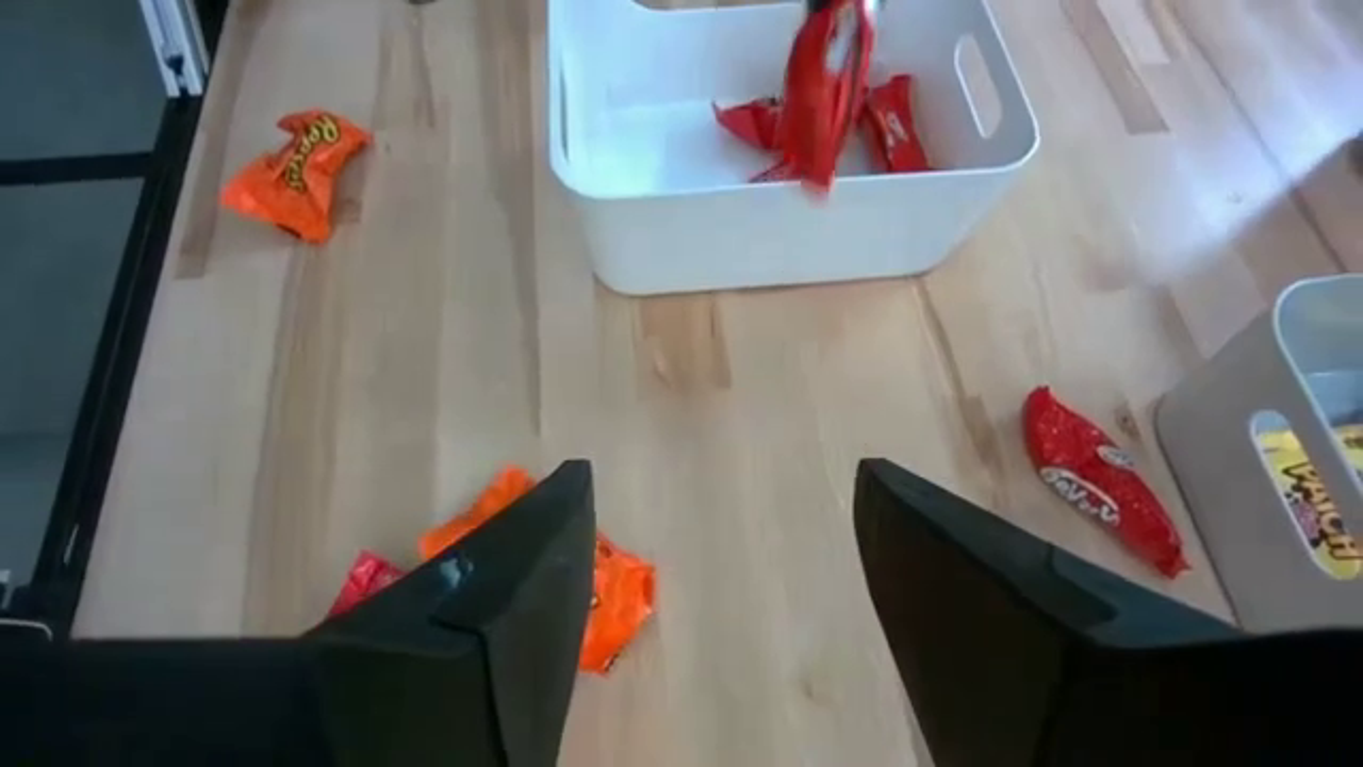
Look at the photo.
[request] is the red KitKat packet at pixel <1080, 461> thinner than 40 millimetres across
A) Yes
B) No
[reply] A
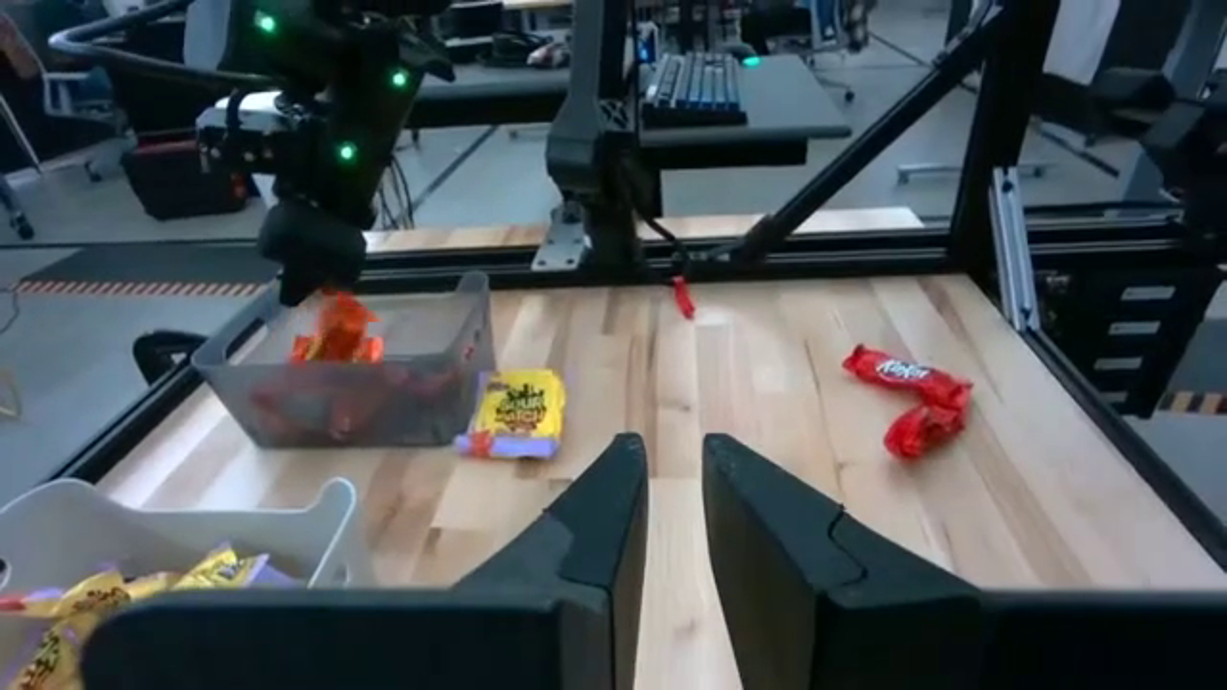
[request] is the yellow packet at pixel <522, 401> thinner than 50 millimetres across
A) Yes
B) No
[reply] B
